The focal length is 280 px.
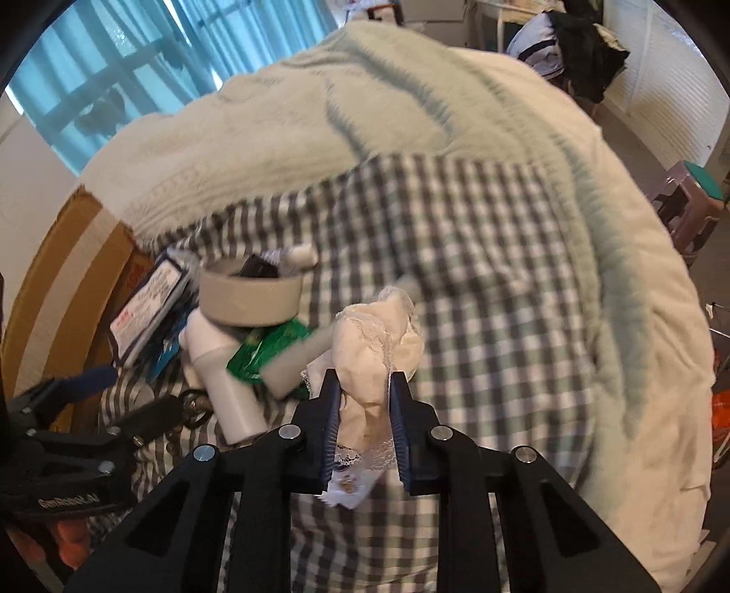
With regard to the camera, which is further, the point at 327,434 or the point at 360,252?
the point at 360,252

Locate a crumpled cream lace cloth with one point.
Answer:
[379, 338]

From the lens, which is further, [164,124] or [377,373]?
[164,124]

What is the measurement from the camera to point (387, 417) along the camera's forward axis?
0.365ft

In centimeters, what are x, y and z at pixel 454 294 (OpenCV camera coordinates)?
(6.5, -0.7, 18.9)

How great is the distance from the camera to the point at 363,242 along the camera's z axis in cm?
20.5

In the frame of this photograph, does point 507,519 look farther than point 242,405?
No

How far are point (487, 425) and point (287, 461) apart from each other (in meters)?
0.13

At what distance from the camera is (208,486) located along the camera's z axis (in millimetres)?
49

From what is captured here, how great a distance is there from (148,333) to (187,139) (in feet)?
0.92

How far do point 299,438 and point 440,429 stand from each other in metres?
0.04

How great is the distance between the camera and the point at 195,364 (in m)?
0.15

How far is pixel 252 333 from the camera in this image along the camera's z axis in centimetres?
16.1

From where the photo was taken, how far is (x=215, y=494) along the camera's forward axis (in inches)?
2.01

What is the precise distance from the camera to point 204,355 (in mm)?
153

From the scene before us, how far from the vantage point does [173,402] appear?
147mm

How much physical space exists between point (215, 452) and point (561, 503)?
93 mm

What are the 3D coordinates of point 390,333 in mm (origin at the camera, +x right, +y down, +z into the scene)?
(14, 14, 132)

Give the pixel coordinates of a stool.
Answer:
(689, 201)
